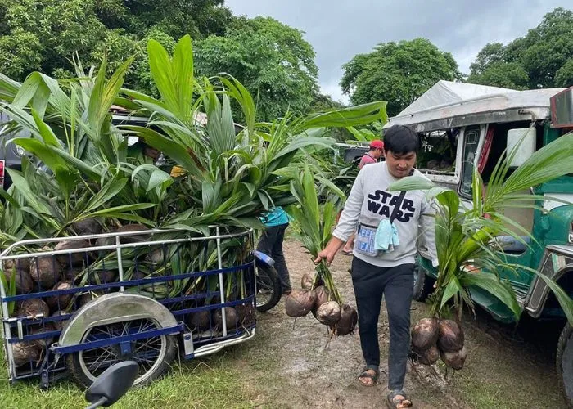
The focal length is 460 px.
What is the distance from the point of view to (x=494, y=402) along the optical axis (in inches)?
111

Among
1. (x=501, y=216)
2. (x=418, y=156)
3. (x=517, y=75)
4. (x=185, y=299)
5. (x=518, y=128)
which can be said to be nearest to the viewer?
(x=501, y=216)

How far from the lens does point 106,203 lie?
2.91 m

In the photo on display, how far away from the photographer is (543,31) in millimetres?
28391

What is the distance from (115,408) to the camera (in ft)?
8.37

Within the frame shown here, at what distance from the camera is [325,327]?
156 inches

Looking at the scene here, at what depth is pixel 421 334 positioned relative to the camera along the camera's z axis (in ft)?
8.35

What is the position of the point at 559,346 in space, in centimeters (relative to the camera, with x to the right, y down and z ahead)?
(157, 82, 264)

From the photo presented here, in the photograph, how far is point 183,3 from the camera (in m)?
16.9

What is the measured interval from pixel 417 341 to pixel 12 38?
12.1m

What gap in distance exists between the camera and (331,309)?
276 cm

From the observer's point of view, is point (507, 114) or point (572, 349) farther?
point (507, 114)

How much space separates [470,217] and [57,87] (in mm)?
2663

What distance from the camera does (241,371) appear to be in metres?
3.13

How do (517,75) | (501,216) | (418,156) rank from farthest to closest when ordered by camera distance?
(517,75)
(418,156)
(501,216)

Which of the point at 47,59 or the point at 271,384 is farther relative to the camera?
the point at 47,59

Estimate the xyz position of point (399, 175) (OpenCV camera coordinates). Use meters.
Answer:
(0.65, -0.17, 2.62)

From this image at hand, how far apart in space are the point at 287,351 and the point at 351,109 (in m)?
1.85

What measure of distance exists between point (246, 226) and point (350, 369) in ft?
4.07

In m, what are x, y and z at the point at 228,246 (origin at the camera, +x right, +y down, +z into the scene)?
(-0.39, 0.29, 3.11)

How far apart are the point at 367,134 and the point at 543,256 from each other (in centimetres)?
740

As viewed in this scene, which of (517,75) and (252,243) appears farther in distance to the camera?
(517,75)

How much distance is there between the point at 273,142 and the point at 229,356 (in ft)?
5.15
